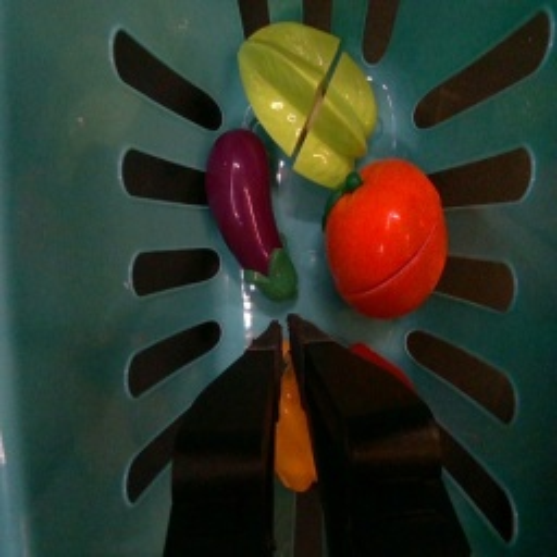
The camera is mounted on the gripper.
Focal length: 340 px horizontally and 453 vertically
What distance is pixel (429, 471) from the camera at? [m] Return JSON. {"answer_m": 0.071}
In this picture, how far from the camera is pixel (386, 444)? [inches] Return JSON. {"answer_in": 2.8}
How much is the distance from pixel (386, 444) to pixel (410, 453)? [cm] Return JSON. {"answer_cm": 0.5}
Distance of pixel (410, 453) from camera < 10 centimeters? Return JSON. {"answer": true}
